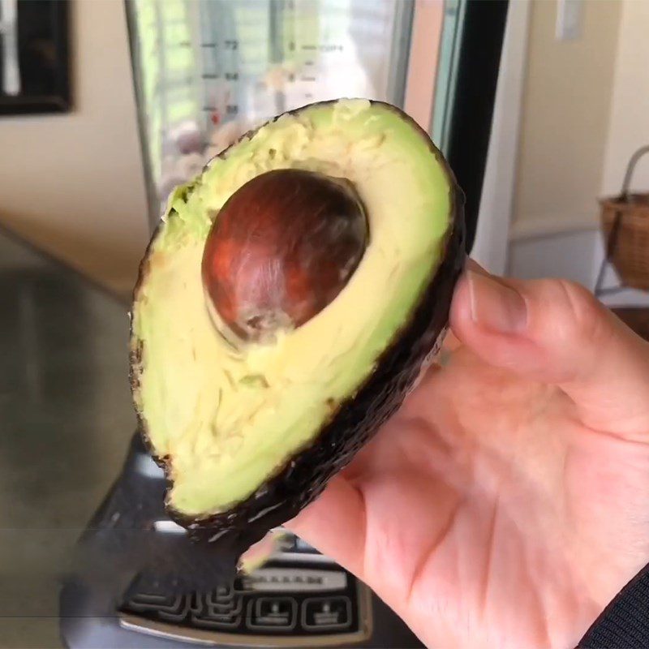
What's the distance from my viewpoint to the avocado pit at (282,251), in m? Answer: about 0.257m
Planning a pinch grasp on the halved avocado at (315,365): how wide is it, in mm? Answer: about 64mm
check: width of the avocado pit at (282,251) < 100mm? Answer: yep
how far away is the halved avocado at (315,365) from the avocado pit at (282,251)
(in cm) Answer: about 2.5cm
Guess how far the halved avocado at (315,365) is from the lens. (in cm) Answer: about 25.2cm
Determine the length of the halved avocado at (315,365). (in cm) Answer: about 10.0cm
